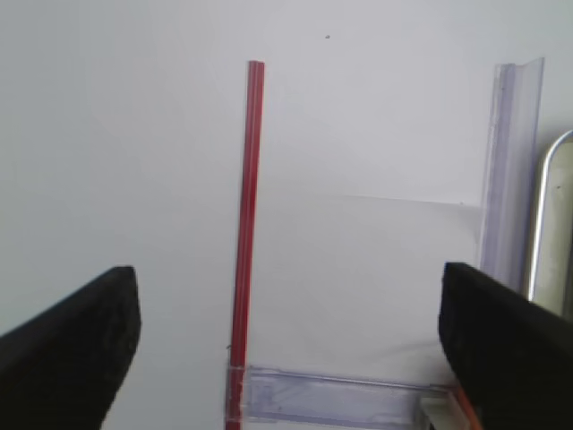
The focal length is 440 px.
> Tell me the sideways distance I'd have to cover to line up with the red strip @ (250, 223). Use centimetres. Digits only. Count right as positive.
-2.5
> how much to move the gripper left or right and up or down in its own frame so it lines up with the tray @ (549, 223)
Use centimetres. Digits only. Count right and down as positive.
[17.3, 5.4]
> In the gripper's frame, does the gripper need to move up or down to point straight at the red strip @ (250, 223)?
down
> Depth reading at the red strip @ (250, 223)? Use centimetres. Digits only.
30.2
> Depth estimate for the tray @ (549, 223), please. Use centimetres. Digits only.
29.2
